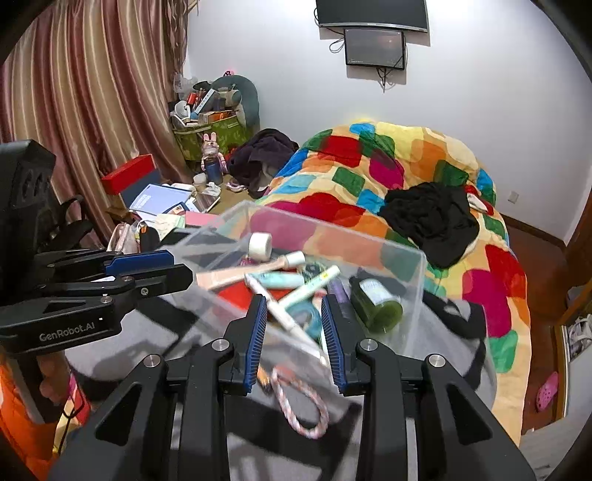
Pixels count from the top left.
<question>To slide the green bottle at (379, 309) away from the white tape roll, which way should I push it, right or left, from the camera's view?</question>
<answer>right</answer>
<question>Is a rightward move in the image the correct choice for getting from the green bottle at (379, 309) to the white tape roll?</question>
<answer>no</answer>
